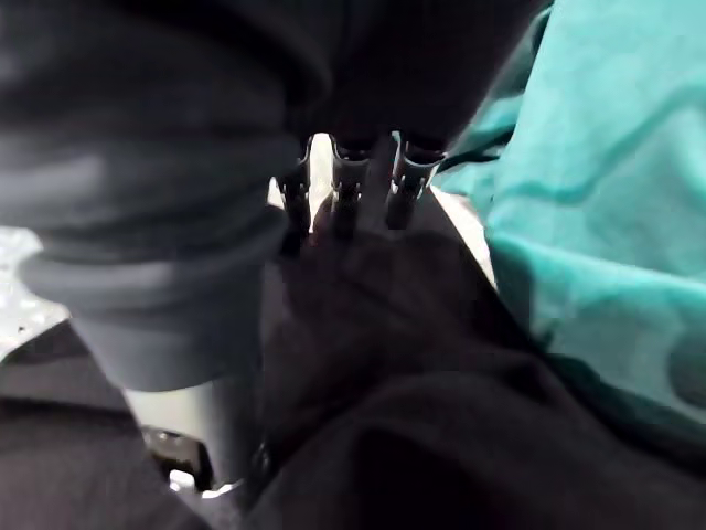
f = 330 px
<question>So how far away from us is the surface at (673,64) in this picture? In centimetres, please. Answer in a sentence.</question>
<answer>From the lens, the surface at (673,64) is about 10.2 centimetres away.</answer>
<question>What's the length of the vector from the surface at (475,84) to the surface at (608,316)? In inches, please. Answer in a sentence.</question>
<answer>Between the surface at (475,84) and the surface at (608,316), the distance is 4.3 inches.</answer>
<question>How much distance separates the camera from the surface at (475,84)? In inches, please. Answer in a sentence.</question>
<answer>The camera sees the surface at (475,84) at a depth of 2.5 inches.</answer>
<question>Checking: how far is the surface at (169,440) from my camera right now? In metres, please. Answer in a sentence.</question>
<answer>In this image, the depth of the surface at (169,440) is roughly 0.067 metres.</answer>
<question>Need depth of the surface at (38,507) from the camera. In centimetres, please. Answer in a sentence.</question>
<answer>The distance from the camera to the surface at (38,507) is 10.7 centimetres.</answer>
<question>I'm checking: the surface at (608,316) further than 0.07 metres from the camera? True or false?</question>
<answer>true</answer>
